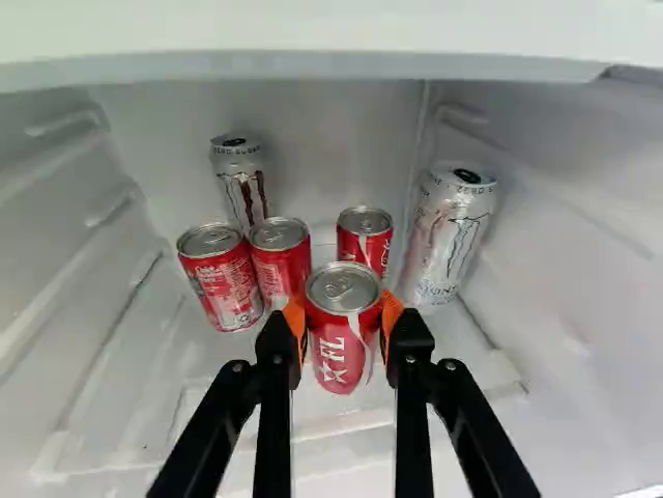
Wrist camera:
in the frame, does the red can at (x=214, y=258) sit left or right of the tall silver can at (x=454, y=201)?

left

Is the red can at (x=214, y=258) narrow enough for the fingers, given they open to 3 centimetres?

no

